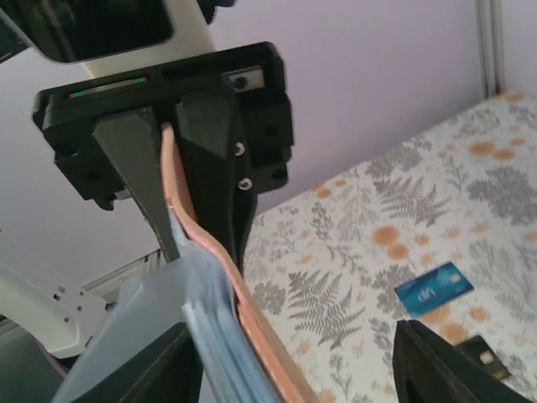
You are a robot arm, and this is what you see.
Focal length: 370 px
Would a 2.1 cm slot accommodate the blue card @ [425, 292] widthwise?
No.
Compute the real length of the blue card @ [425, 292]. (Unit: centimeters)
8.4 cm.
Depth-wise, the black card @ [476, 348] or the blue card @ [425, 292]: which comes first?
The black card.
